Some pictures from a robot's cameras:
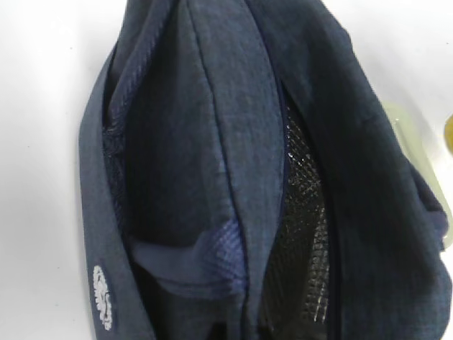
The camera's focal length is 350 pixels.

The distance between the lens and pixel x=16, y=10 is 13.2 in.
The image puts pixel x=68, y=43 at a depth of 13.3 in.
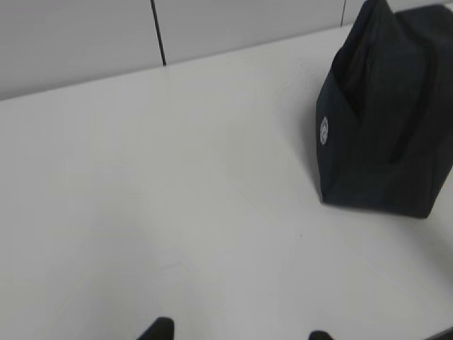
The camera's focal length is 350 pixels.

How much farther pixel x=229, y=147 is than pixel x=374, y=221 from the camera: 3.8 in.
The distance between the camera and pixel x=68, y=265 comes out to 15.1 in.
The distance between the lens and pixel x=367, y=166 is 14.7 in.
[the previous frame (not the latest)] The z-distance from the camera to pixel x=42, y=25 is 13.3 in.
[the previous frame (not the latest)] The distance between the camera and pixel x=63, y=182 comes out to 11.3 in.
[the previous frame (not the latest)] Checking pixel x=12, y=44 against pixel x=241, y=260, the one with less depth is pixel x=241, y=260.
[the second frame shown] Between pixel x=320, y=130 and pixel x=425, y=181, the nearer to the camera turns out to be pixel x=425, y=181.
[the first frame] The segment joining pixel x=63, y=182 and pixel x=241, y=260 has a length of 8.7 in.
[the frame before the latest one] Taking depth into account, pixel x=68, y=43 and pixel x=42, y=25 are 1.1 in apart.
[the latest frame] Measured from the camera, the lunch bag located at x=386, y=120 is 13.3 in away.
